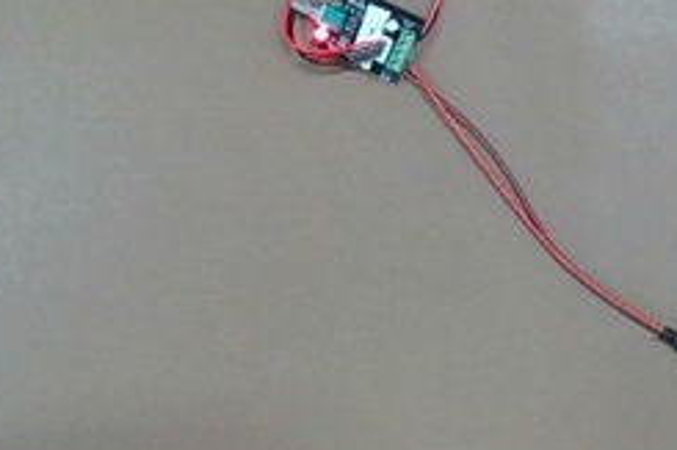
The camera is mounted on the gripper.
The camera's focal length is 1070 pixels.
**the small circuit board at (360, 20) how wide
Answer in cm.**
3.6 centimetres wide.

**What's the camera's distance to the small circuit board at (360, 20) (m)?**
0.536 metres.

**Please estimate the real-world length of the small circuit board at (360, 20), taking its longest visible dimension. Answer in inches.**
2.0 inches.

